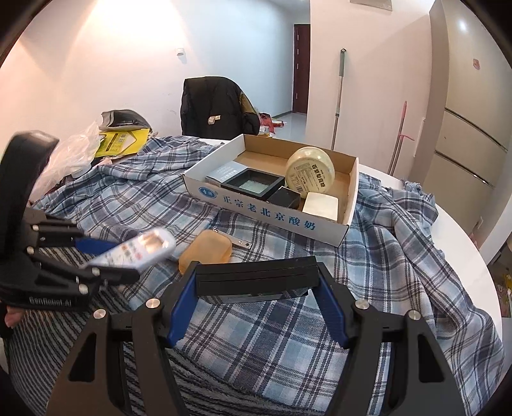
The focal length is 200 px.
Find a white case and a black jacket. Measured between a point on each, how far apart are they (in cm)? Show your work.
White case: at (320, 204), depth ~ 24.9 cm
Black jacket: at (214, 105), depth ~ 129.4 cm
Gap in the image plane ~ 89.1 cm
Depth gap = 129.4 - 24.9 = 104.5 cm
Straight-line distance = sqrt(gap in the image plane**2 + depth gap**2) = sqrt(89.1**2 + 104.5**2) = 137.3 cm
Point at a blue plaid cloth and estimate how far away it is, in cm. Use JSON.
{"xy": [288, 335], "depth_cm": 14.7}
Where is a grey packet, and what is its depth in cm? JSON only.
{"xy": [224, 171], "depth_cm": 31.9}
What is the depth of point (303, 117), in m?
3.63
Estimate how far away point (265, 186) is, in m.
0.28
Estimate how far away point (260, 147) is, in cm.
39.4
